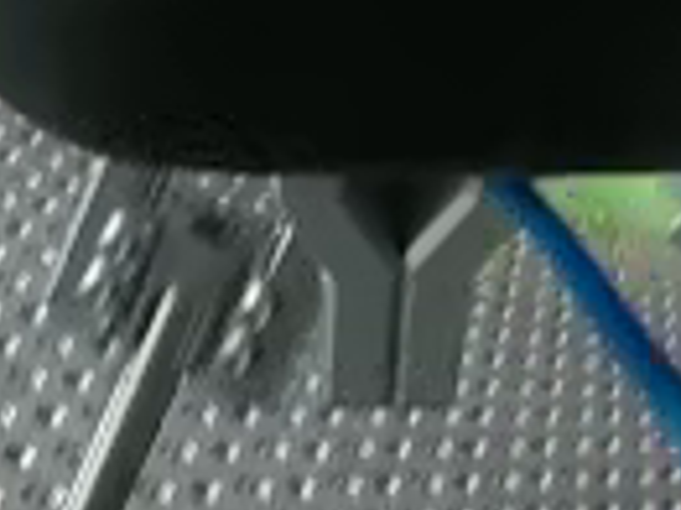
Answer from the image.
> Check if the point at x=590, y=366 is closer to camera than the point at x=12, y=278.
A. No
B. Yes
A. No
> How much is the distance from the point at x=12, y=231 to the point at x=12, y=278?
A. 2.8 centimeters
B. 9.9 centimeters
C. 5.3 centimeters
D. 18.6 centimeters
A. 2.8 centimeters
> The point at x=616, y=241 to the point at x=636, y=283, how far?
A. 4.9 centimeters
B. 2.4 centimeters
C. 3.5 centimeters
C. 3.5 centimeters
> distance camera the point at x=12, y=231
A. 27.6 centimeters
B. 109.8 centimeters
C. 43.7 centimeters
D. 69.3 centimeters
C. 43.7 centimeters
> Find the distance between the point at x=553, y=439 and the camera.
A. 16.4 centimeters
B. 46.0 centimeters
C. 27.5 centimeters
D. 9.8 centimeters
B. 46.0 centimeters
> What's the camera depth reading for the point at x=636, y=283?
A. 16.7 centimeters
B. 115.1 centimeters
C. 60.5 centimeters
D. 31.8 centimeters
C. 60.5 centimeters
